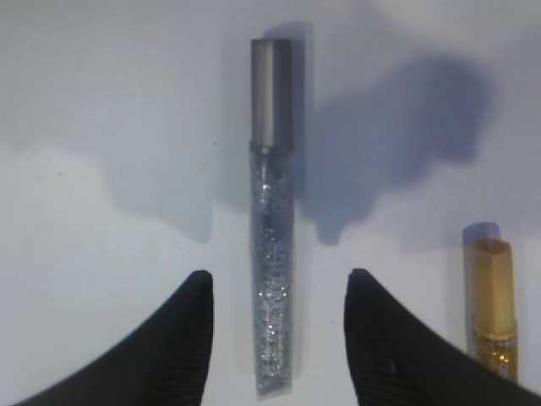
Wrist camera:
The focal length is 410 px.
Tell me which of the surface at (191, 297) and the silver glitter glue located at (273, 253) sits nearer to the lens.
The surface at (191, 297) sits closer.
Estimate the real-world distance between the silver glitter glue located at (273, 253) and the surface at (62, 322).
Approximately 9.0 cm.
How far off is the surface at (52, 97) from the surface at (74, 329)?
My estimate is 9.0 cm.
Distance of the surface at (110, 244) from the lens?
15.1 cm.
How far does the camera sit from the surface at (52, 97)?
Roughly 13.5 cm from the viewpoint.
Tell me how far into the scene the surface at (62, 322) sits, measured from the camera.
The surface at (62, 322) sits about 16.4 cm away.
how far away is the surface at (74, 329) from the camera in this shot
About 16.5 cm.
